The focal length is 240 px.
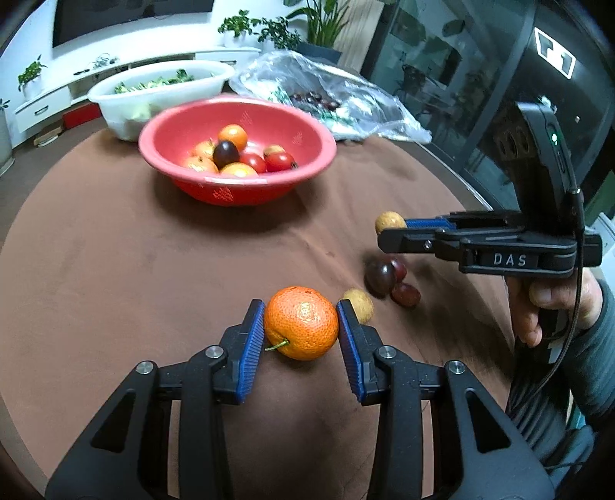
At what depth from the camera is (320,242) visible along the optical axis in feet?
0.69

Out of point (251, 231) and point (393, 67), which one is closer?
point (251, 231)

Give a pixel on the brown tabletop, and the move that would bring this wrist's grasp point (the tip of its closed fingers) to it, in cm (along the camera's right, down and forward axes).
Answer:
(115,277), offset (-14.2, -1.1, 1.0)

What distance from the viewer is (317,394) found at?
0.13 metres

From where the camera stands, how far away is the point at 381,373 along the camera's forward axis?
71mm

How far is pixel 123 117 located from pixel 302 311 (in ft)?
1.01

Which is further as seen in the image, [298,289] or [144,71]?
[144,71]

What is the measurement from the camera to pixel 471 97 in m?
1.47

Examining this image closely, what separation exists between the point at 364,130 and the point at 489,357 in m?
0.34

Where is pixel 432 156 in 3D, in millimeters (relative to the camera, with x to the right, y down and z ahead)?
(1235, -836, 1844)

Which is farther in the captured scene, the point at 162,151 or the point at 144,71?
the point at 144,71

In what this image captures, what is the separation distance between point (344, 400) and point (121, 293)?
174mm

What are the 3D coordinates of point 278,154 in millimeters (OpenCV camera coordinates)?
(-23, -97, 237)

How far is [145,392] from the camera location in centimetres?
5.2

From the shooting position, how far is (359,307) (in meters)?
0.15

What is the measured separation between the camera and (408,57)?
1831 mm

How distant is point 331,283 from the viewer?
188 millimetres

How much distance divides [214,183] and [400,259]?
0.604ft
